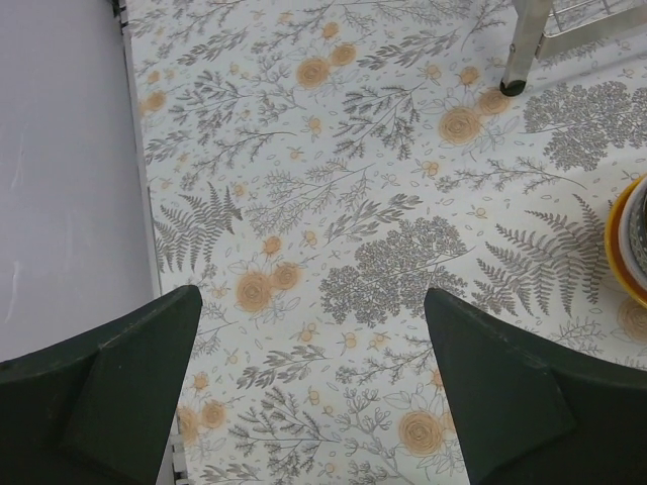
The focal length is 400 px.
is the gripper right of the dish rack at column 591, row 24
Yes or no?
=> no
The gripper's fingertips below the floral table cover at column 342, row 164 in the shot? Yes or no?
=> yes
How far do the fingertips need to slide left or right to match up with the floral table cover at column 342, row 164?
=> 2.9cm to the right
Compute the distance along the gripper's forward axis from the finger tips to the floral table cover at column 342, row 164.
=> 26.6cm
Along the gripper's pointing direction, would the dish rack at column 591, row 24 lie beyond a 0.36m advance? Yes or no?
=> no
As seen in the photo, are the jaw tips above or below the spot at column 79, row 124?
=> below
